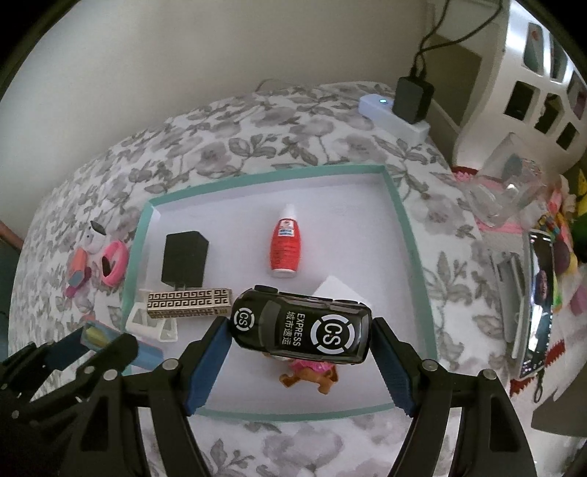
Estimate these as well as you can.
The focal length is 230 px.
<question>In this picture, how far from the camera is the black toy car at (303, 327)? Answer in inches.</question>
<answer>3.6 inches</answer>
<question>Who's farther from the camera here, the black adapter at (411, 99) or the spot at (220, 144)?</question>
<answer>the spot at (220, 144)</answer>
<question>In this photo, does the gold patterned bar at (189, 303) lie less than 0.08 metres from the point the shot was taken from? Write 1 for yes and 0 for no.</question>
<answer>0</answer>
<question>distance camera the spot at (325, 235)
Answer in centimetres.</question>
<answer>22.0 centimetres</answer>
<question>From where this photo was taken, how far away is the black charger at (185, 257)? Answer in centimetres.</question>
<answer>19.6 centimetres</answer>
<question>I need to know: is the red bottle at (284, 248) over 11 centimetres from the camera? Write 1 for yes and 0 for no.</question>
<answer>1</answer>
